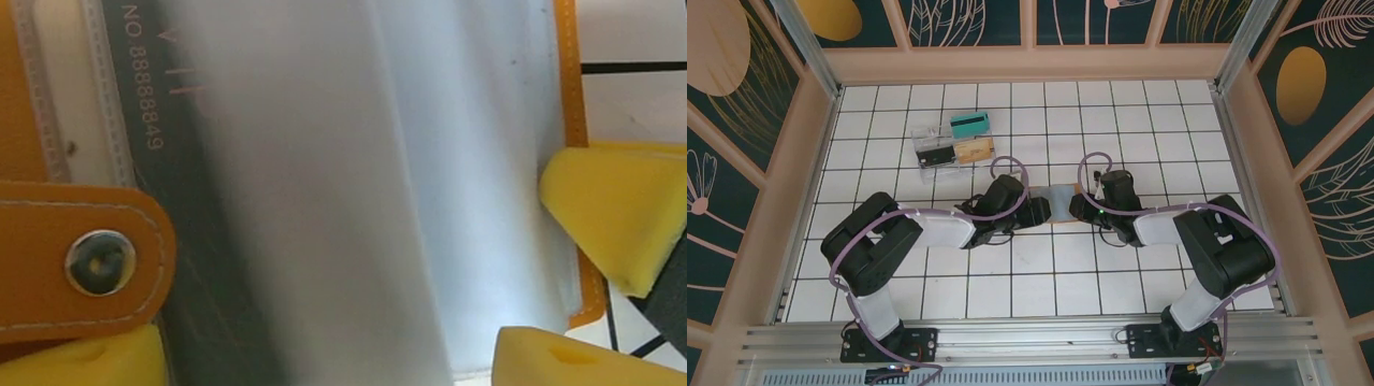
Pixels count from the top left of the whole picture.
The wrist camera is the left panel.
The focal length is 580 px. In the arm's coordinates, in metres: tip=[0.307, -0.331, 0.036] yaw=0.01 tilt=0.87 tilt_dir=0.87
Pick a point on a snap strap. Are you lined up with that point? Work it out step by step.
Snap strap: pixel (1, 261)
Spot straight below the gripper: (280, 340)
Gap right in the picture ≈ -0.048 m
Gap up in the picture ≈ 0.015 m
Picture right, in the arm's axes = (cos(yaw), sin(yaw)) = (cos(0.01), sin(0.01)) = (1.000, 0.010)
Picture up, in the arm's axes = (-sin(yaw), cos(yaw)) = (-0.010, 1.000)
Move = gap right * picture right + gap up * picture up = -0.048 * (1.000, 0.010) + 0.015 * (-0.010, 1.000) = (-0.048, 0.015) m
New position = tip + move = (0.307, -0.331) + (-0.048, 0.015) = (0.259, -0.316) m
Distance to move = sqrt((-0.048)^2 + 0.015^2) = 0.050 m
Lined up (within 0.02 m)? 0.050 >= 0.02, so no
